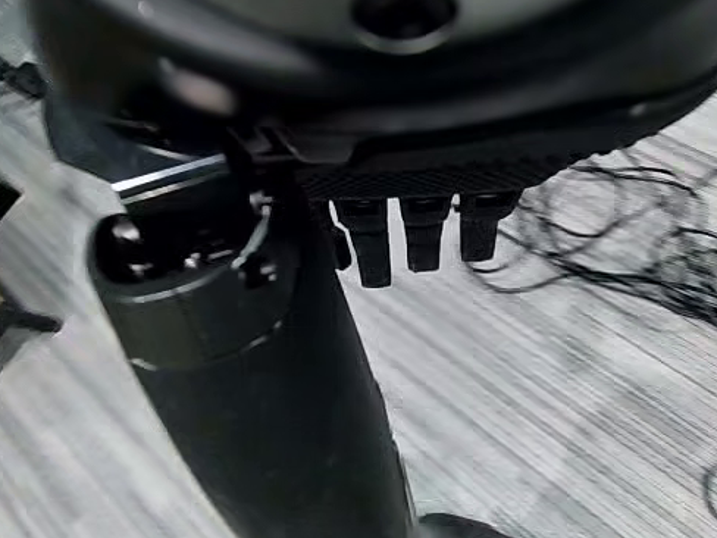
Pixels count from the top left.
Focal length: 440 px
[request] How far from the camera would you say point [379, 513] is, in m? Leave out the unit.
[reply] 0.088
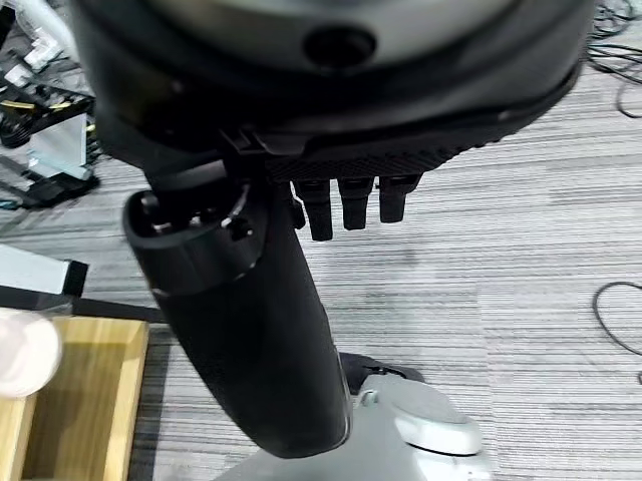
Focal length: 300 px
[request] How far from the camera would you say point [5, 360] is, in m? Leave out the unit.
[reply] 0.312
